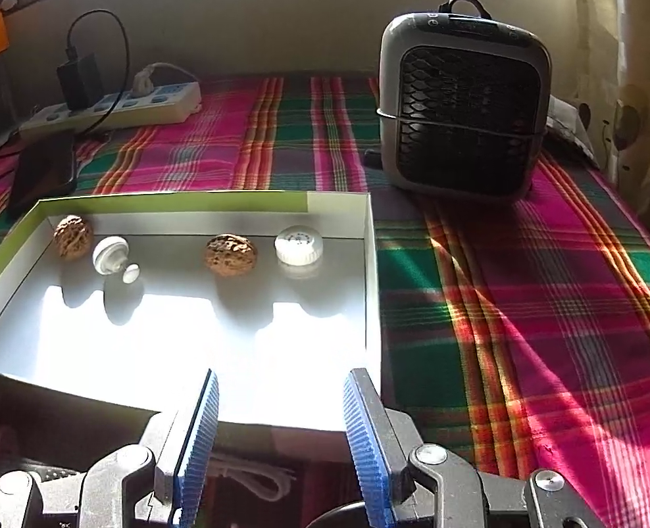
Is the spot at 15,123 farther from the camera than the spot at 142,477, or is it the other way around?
The spot at 15,123

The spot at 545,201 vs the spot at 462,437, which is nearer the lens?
The spot at 462,437

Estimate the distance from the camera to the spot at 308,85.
Roughly 49.1 centimetres

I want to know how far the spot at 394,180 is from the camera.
Roughly 29.5 centimetres

